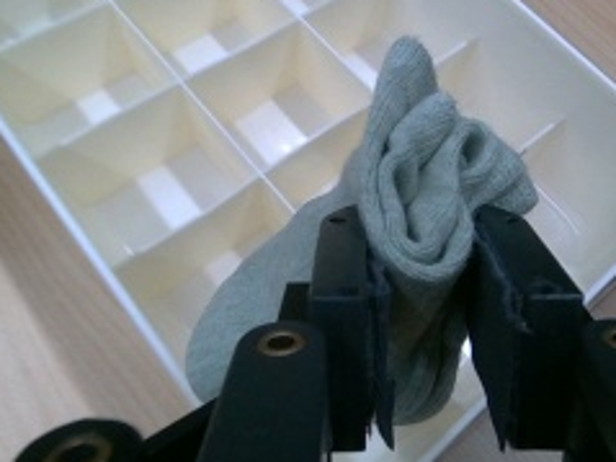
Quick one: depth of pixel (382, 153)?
0.095 meters
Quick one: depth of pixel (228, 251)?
0.260 meters
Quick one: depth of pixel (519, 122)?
0.266 meters
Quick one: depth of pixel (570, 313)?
0.069 meters
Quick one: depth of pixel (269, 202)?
0.241 meters
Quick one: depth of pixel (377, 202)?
0.091 meters
